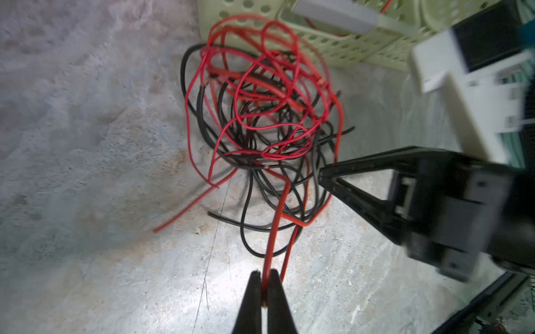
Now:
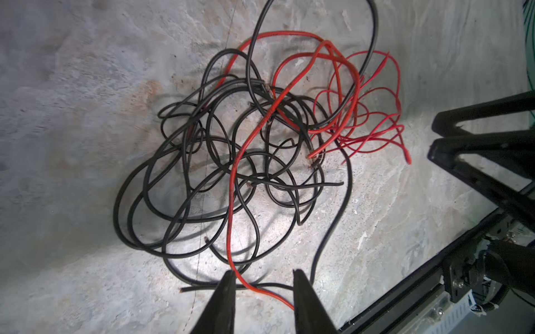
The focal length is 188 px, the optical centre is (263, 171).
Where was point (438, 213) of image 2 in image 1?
[429, 290]
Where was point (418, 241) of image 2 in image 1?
[410, 319]
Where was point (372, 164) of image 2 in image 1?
[366, 236]
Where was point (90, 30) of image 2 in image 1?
[142, 108]
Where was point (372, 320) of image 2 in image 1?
out of view
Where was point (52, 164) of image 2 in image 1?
[81, 217]
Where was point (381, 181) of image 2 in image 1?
[374, 253]
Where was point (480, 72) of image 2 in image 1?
hidden
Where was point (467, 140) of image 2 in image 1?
moved
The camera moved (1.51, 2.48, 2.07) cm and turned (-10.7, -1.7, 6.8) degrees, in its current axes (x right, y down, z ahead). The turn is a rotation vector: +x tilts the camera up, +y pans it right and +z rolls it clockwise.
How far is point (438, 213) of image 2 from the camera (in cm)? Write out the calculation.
In image 1: (429, 290)
Lens distortion: small, but non-square pixels can throw off triangulation
Estimated depth ≈ 28.7 cm
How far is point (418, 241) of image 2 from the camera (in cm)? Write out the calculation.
In image 1: (410, 319)
Lens distortion: small, but non-square pixels can throw off triangulation
Estimated depth ≈ 27.2 cm
